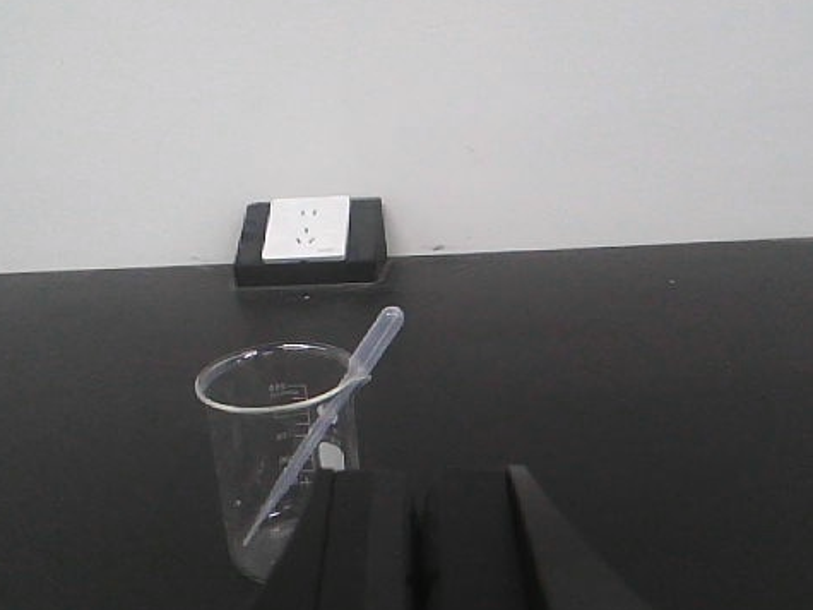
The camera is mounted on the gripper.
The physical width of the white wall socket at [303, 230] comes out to 84 millimeters.
